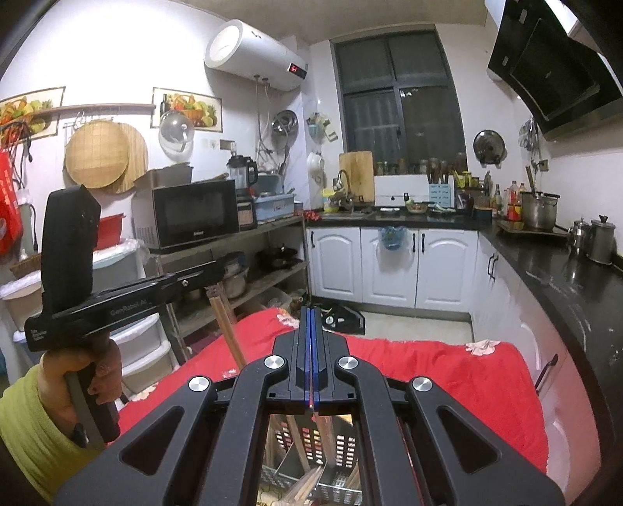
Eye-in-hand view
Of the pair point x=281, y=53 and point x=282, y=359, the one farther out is point x=281, y=53.
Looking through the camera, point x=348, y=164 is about 2.1 m away.
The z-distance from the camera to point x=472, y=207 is 1.5 m.
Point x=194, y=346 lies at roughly 1.0 m from the camera.
